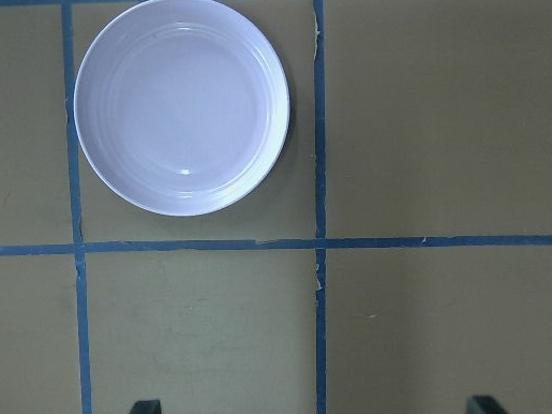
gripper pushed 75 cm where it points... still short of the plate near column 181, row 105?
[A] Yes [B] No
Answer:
B
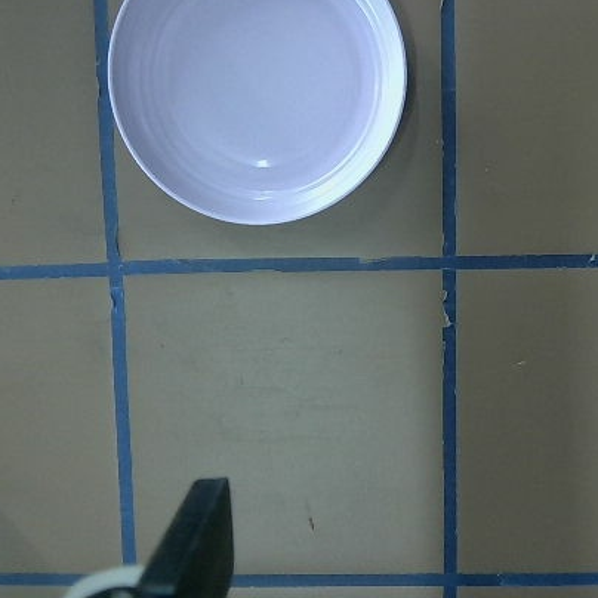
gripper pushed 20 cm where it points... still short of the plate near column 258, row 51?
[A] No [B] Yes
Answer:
B
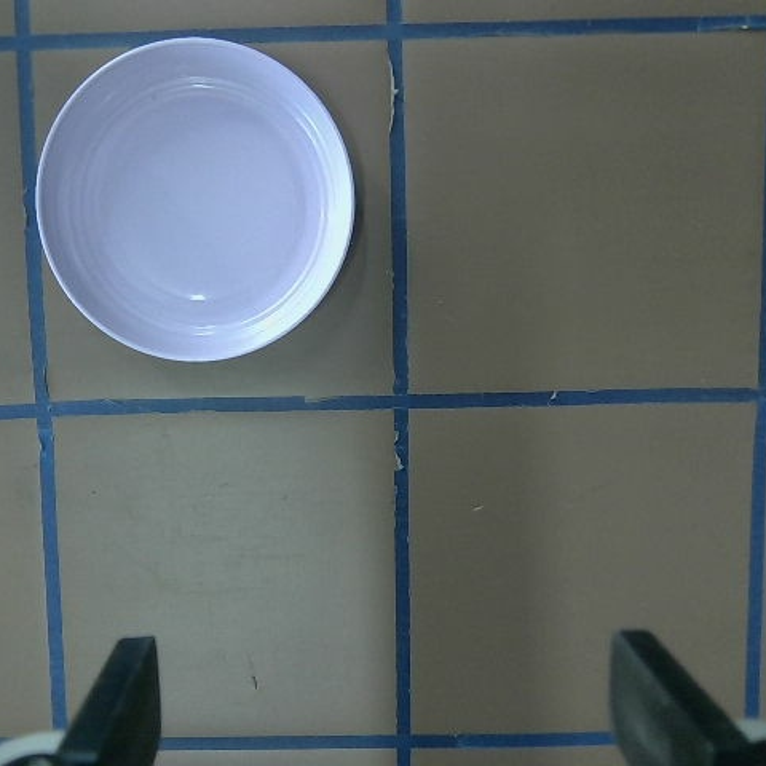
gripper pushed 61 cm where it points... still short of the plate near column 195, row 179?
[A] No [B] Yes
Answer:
A
